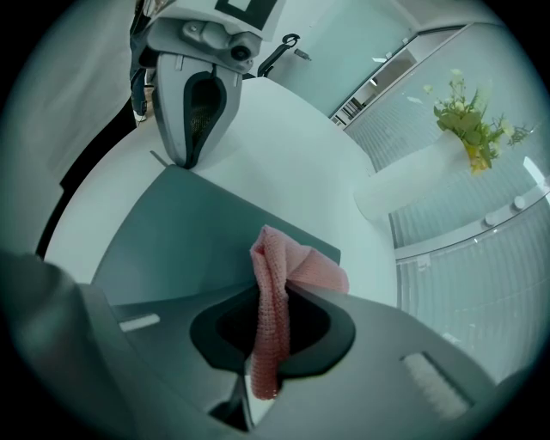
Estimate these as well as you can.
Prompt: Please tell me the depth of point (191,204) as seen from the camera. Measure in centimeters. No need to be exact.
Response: About 10 cm

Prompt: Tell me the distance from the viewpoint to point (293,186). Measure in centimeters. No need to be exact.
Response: About 18 cm

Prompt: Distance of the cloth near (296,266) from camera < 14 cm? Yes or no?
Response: Yes

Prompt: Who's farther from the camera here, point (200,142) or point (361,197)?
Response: Point (361,197)

